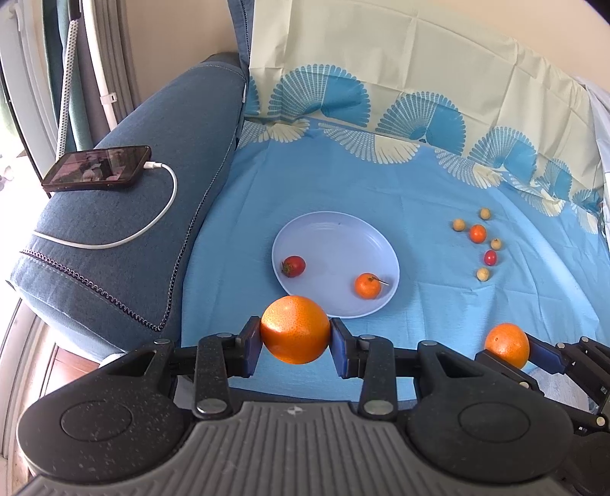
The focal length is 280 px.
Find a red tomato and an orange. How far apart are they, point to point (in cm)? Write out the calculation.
Red tomato: pixel (293, 266), depth ≈ 38.8 cm
Orange: pixel (295, 326), depth ≈ 12.4 cm
Difference across the image ≈ 1.8 cm
Depth difference = 38.8 - 12.4 = 26.4 cm
Straight-line distance = √(difference across the image² + depth difference²) = √(1.8² + 26.4²) = 26.5 cm
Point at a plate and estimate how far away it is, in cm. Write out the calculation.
Location: (337, 245)
Edge pixels: (279, 232), (393, 294)
Apparent size = √((393 - 279)² + (294 - 232)²) = 130 px
Physical size ≈ 19.0 cm
Distance = focal length · physical size / apparent size = 280 · 19.0 / 130 = 40.9 cm
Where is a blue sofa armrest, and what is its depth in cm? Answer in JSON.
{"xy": [111, 300], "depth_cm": 22.6}
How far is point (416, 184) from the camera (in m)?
0.577
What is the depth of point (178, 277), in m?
0.345
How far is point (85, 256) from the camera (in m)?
0.220
